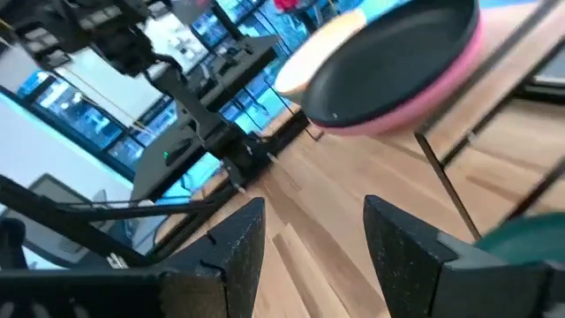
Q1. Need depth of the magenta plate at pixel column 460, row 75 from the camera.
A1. 8.9 in

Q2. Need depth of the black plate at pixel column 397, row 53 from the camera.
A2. 12.6 in

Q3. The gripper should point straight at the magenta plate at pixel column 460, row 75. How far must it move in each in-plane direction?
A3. right by 4.9 in, then up by 1.5 in

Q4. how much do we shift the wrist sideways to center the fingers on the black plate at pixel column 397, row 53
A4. right by 4.4 in

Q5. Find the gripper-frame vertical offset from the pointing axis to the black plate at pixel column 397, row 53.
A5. up by 2.1 in

